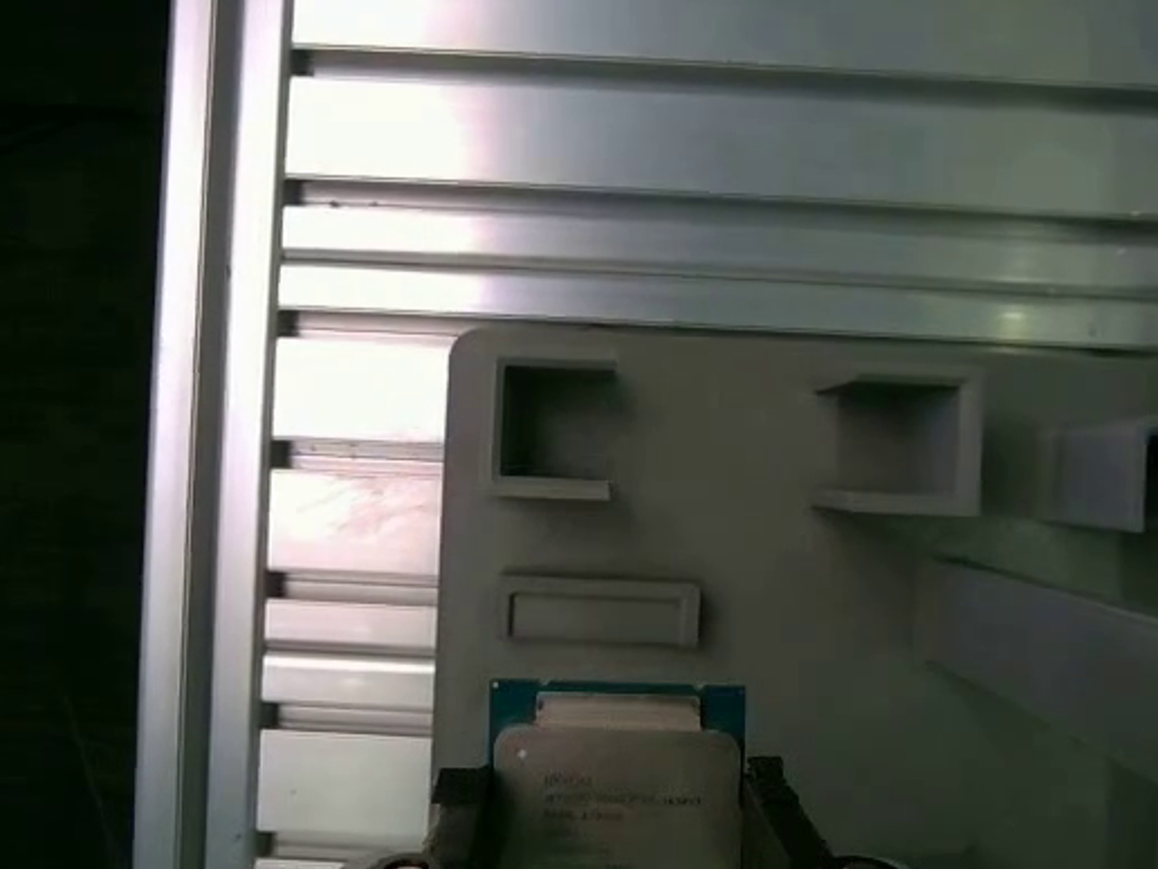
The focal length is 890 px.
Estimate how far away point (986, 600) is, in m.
0.225
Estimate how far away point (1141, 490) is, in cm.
22.4
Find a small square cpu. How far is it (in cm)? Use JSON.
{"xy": [618, 775], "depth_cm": 15.2}
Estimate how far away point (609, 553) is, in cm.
26.4
